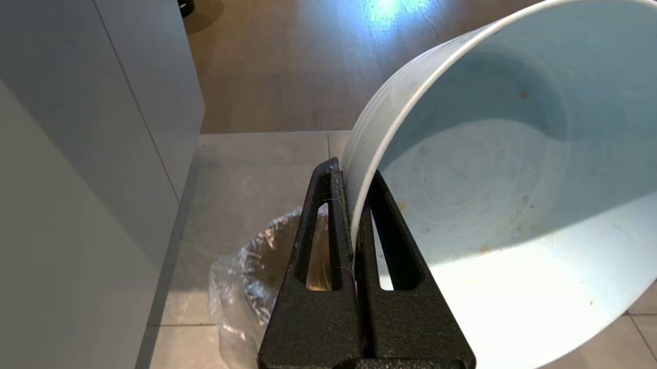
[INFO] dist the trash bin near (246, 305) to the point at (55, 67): 372 mm
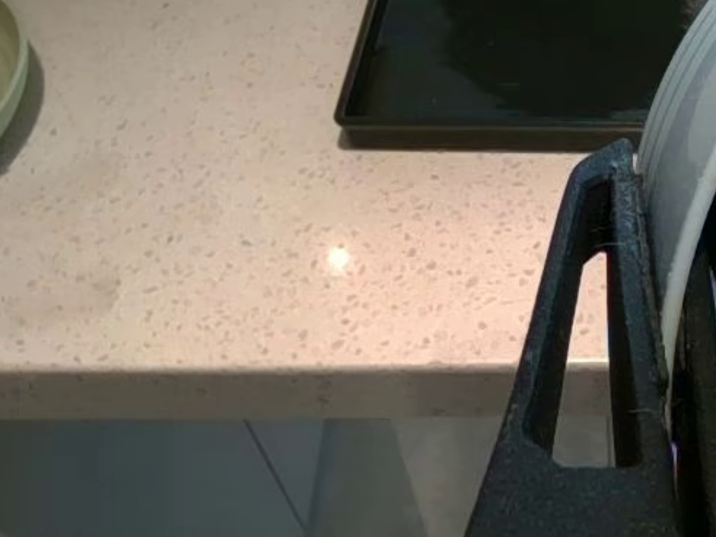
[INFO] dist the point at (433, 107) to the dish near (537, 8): 86 mm
